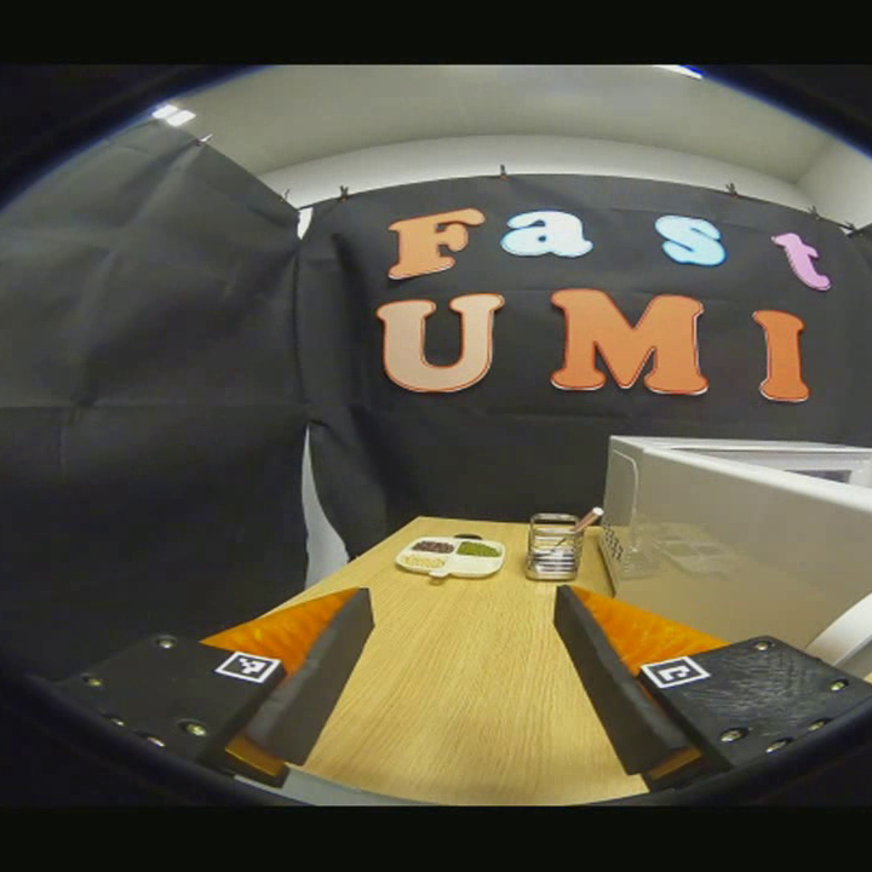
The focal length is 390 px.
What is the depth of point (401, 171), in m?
1.007
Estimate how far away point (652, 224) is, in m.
0.780
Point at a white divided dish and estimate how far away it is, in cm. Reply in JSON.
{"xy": [439, 564], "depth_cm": 60.1}
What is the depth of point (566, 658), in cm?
34.9
